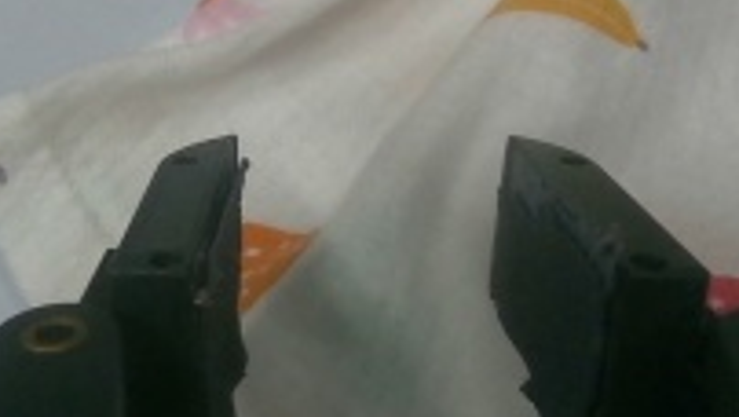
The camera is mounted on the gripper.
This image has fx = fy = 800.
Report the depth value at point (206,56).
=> The depth is 14.6 centimetres.
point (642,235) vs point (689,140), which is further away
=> Point (689,140), by depth.
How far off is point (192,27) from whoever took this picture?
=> 15.3 centimetres.
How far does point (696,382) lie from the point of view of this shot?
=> About 7.2 centimetres.
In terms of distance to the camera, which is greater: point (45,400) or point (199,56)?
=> Looks like point (199,56).
